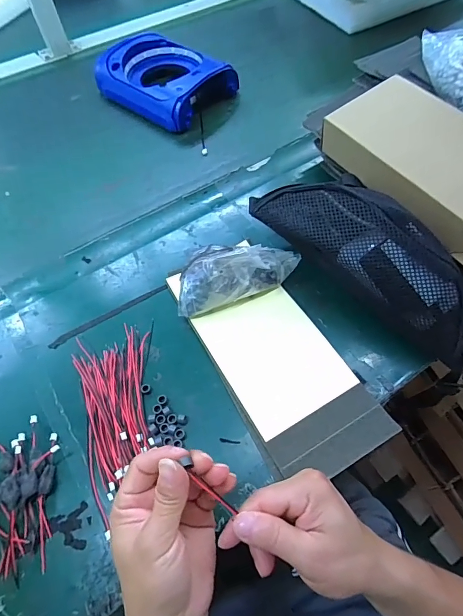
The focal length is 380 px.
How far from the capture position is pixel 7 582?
32.8 cm

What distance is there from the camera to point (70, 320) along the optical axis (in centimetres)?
47.3

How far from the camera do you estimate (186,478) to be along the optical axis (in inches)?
9.77

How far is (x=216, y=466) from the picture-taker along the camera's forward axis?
258 mm

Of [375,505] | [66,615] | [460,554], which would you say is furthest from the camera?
[460,554]

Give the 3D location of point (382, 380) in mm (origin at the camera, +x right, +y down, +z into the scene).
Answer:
(162, 78, 396)

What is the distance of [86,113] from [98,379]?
1.783 ft

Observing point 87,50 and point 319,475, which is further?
point 87,50

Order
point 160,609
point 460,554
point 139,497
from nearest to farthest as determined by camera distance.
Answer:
point 160,609 < point 139,497 < point 460,554

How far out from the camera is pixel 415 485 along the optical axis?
0.862 metres

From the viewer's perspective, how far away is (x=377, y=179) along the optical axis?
18.18 inches

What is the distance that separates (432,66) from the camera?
49.2 cm

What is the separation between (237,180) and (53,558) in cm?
50.9

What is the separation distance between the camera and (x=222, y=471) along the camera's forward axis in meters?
0.259

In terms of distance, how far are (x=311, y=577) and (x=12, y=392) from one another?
1.171ft

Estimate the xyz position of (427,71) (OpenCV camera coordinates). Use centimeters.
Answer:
(26.0, -31.3, 50.3)

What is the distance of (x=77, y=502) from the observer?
36.1 centimetres

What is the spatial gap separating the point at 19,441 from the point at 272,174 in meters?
0.482

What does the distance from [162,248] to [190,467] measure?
0.332 meters

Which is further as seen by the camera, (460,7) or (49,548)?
(460,7)

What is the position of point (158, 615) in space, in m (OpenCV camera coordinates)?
(-0.045, 0.191, 0.230)

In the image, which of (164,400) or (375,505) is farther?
(375,505)

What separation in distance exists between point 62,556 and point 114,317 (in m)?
0.248
